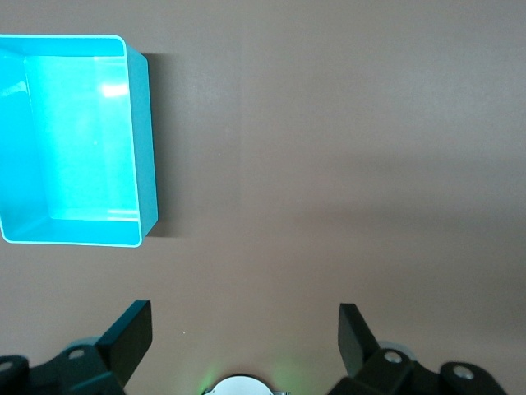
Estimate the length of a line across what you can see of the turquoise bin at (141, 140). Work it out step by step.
True size ≈ 32.9 cm
Opposite edges: (79, 35), (79, 244)
Size in pixels = 244 − 35 = 209 px
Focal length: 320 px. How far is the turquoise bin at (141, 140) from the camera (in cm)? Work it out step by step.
Depth = focal length × true size / size in pixels = 320 × 32.9 / 209 = 50.4 cm
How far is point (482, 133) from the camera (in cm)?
55.6
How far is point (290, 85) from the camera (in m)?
0.551
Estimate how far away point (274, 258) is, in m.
0.626
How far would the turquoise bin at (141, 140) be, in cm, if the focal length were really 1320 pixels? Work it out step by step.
Depth = focal length × true size / size in pixels = 1320 × 32.9 / 209 = 207.8 cm
